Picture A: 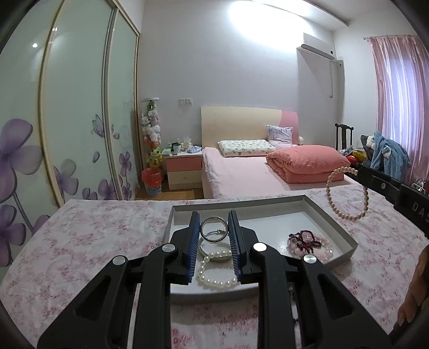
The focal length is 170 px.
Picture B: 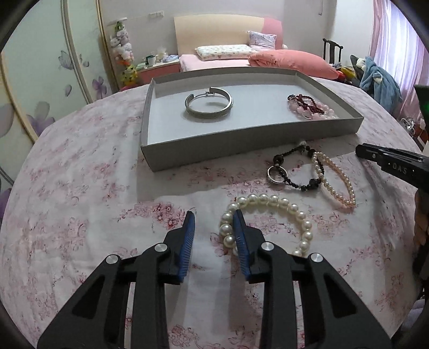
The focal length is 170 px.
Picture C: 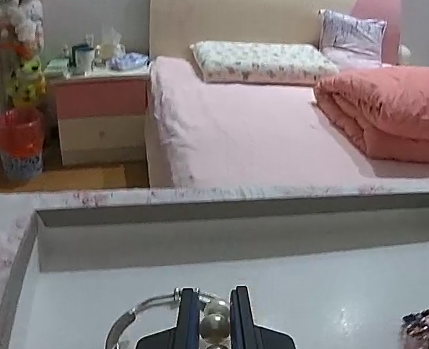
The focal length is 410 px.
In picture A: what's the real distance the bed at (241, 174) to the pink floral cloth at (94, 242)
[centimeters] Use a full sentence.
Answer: From the bed at (241, 174) to the pink floral cloth at (94, 242) it is 126.7 cm.
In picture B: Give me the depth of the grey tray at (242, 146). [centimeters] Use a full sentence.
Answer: The camera sees the grey tray at (242, 146) at a depth of 16.3 cm.
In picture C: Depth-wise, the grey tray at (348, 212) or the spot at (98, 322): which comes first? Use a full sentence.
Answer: Looking at the grey tray at (348, 212) and the spot at (98, 322), the camera sits closer to the spot at (98, 322).
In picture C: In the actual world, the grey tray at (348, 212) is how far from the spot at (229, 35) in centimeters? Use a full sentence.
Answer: From the grey tray at (348, 212) to the spot at (229, 35) it is 195.4 cm.
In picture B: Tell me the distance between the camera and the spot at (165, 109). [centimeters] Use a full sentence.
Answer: The distance from the camera to the spot at (165, 109) is 24.0 cm.
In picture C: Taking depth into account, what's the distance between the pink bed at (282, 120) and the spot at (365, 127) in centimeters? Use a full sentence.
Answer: A straight line from the pink bed at (282, 120) to the spot at (365, 127) would be 30.0 cm long.
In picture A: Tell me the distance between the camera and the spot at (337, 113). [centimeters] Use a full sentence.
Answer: The spot at (337, 113) lies at roughly 238.4 cm from the camera.
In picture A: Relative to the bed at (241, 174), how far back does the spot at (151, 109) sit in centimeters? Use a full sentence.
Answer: The extra depth of the spot at (151, 109) over the bed at (241, 174) is 45.9 cm.
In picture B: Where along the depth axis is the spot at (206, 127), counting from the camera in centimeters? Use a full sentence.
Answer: Along the camera's viewing axis, the spot at (206, 127) is 20.3 cm out.
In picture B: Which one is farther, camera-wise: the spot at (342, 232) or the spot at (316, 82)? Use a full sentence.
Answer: Seen from the camera, of the spot at (342, 232) and the spot at (316, 82) the further one is the spot at (316, 82).
